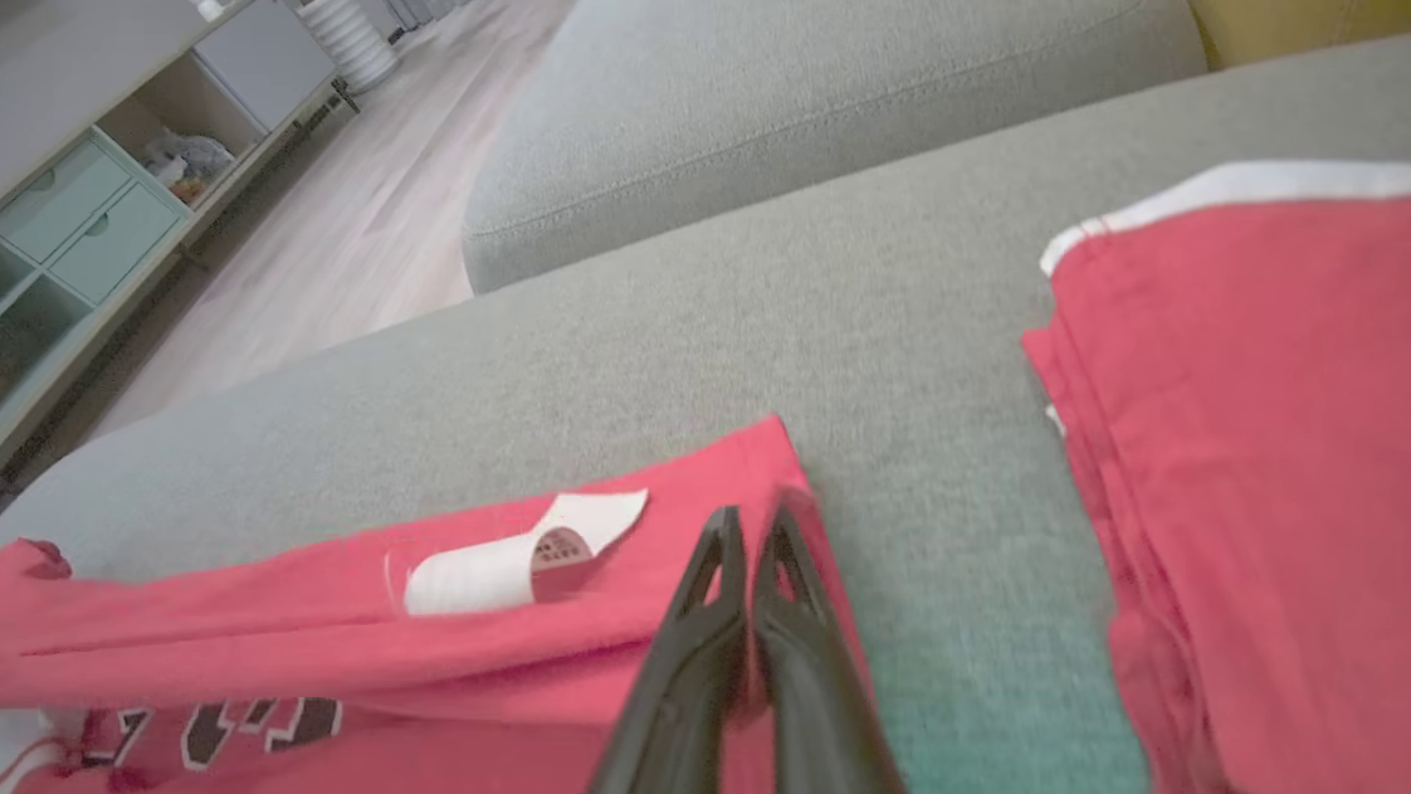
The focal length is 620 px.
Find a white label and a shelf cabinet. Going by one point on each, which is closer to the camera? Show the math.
White label: pixel (504, 570), depth ≈ 16.5 cm
Shelf cabinet: pixel (76, 210), depth ≈ 154.5 cm
Comparison: 16.5 < 154.5
Closer to the camera: white label
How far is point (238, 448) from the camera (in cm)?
32.5
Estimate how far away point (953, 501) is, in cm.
15.3
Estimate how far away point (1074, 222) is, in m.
0.20
